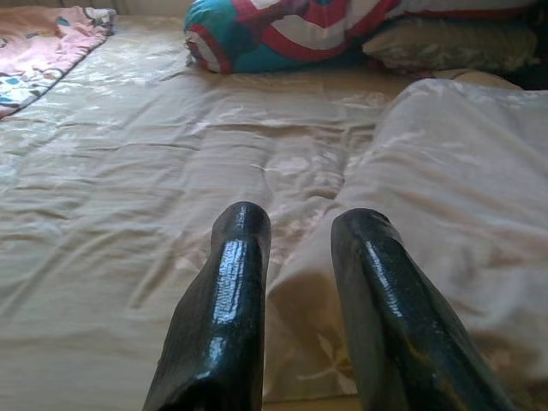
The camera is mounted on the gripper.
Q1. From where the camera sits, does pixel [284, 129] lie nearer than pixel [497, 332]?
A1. no

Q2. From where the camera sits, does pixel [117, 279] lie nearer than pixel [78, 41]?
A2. yes

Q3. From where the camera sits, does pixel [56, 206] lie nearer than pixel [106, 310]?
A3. no

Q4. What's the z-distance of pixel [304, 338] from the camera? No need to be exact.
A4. 0.31 m

